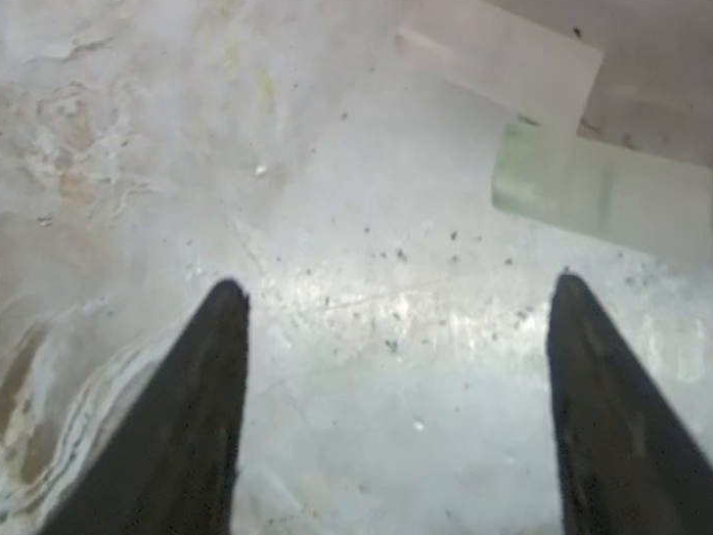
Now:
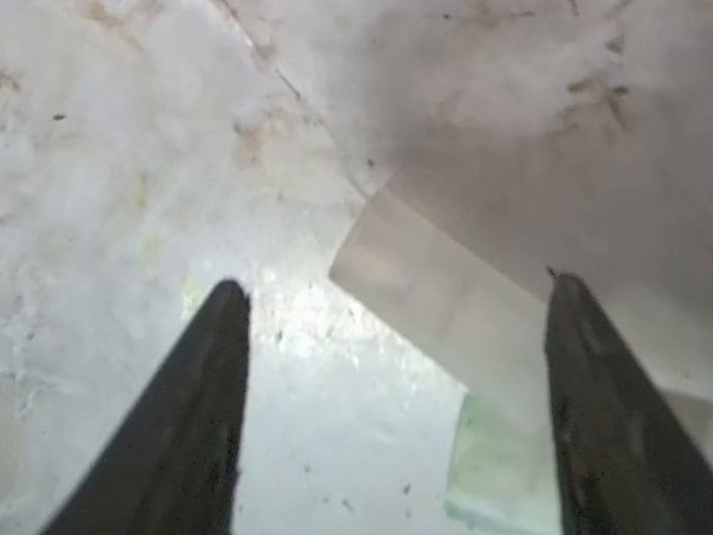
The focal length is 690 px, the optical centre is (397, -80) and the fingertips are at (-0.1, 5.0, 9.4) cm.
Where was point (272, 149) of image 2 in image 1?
out of view
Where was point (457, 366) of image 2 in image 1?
[502, 99]
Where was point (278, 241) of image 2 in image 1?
[344, 32]
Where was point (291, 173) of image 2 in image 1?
out of view
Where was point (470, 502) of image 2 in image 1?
[512, 189]
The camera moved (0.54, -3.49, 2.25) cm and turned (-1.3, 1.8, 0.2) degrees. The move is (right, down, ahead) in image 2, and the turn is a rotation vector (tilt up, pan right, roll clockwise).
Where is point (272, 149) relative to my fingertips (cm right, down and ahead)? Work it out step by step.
Same point in image 1: out of view, so can't triangulate
Depth ≈ 12.3 cm
Right of the camera ≈ -2.2 cm
Down from the camera ≈ 3.8 cm
From the fingertips = (right, down, depth) - fingertips = (-2.2, 3.8, 12.3) - (-0.1, 5.0, 9.4) = (-2.1, -1.2, 2.9) cm
Between the fingers? no
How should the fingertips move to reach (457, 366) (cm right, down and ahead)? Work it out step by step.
Same point in image 1: (502, 99)
Lens distortion: small
With the camera's turn undone = (502, 99) rotated by (1.3, -1.8, -0.2) degrees = (480, 81)
Shift in y = 81 - 366 = -285 px
Pixels from centre = 81 - (-80) = 161 px
Depth = (focal length × move down - pixels from centre × move ahead) / shift = (690 × (-3.49) - 161 × 2.25) / (-285) = (-2408.1 - 362.25) / (-285) = -2770.35 / (-285) = 9.7 cm
Right of the camera ≈ 0.8 cm
Down from the camera ≈ 5.9 cm
From the fingertips = (right, down, depth) - fingertips = (0.8, 5.9, 9.7) - (-0.1, 5.0, 9.4) = (0.9, 0.9, 0.3) cm
Between the fingers? yes
